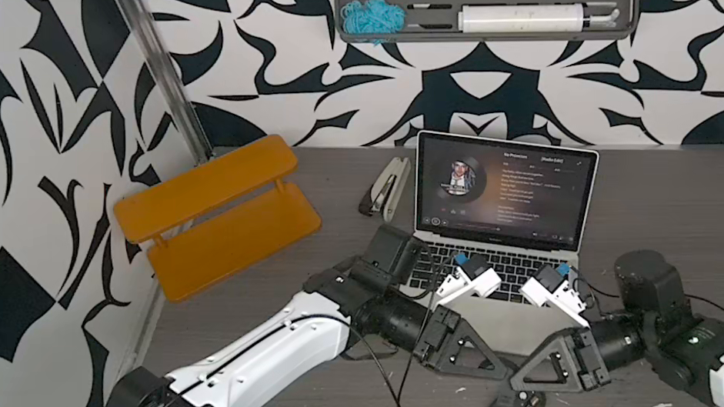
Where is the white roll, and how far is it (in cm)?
(524, 18), 90.8 cm
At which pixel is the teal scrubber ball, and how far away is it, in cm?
(377, 18), 92.0 cm
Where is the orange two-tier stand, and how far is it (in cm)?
(206, 219), 109.1 cm
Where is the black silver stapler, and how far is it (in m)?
(385, 196), 1.103 m
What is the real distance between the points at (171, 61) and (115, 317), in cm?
47.2
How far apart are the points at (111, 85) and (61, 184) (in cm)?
20.4
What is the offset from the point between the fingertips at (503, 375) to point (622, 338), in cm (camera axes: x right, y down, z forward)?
13.3, -4.6, -1.2
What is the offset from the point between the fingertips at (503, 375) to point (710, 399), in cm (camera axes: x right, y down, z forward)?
20.4, 0.2, -7.8
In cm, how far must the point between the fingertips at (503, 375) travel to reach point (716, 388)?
22.4
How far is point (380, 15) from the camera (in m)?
0.920
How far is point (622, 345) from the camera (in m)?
0.658
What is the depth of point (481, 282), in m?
0.700
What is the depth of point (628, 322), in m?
0.671
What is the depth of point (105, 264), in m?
0.943
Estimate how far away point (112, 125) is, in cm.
95.1
